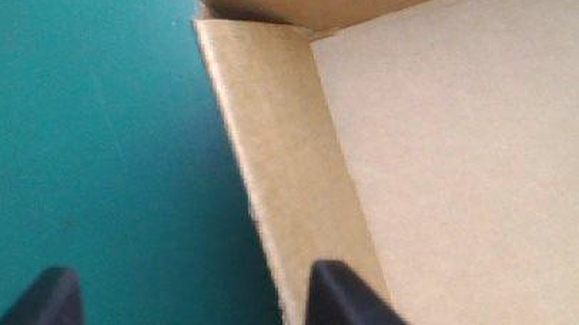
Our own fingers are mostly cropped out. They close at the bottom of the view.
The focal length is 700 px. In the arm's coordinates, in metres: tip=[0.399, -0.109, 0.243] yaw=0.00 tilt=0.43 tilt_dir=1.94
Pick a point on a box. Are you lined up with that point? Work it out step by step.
Box: at (429, 73)
Going straight down, the gripper lands at: (259, 220)
Offset right in the picture ≈ 0.066 m
Offset up in the picture ≈ 0.055 m
Picture right, in the arm's axes = (cos(yaw), sin(yaw)) = (cos(0.00), sin(0.00)) = (1.000, 0.000)
Picture up, in the arm's axes = (-sin(yaw), cos(yaw)) = (0.000, 1.000)
Move = offset right × picture right + offset up × picture up = 0.066 × (1.000, 0.000) + 0.055 × (0.000, 1.000) = (0.066, 0.055) m
Target = tip + move = (0.399, -0.109) + (0.066, 0.055) = (0.465, -0.054) m
Distance to move = √(0.066² + 0.055²) = 0.086 m
Lined up (within 0.02 m)? 0.086 ≥ 0.02, so no
